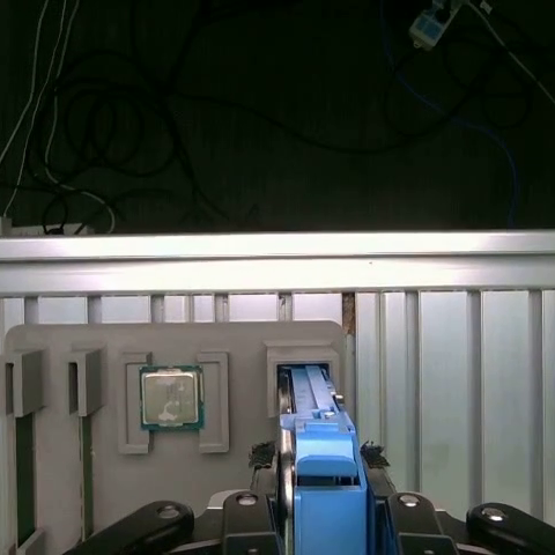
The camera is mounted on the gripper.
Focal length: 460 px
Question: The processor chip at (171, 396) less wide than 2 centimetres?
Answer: no

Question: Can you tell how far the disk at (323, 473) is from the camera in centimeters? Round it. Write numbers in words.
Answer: thirteen centimetres

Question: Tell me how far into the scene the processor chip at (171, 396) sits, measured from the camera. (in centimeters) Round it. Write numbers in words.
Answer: twenty-seven centimetres

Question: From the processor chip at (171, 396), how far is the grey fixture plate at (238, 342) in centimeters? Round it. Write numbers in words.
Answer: five centimetres

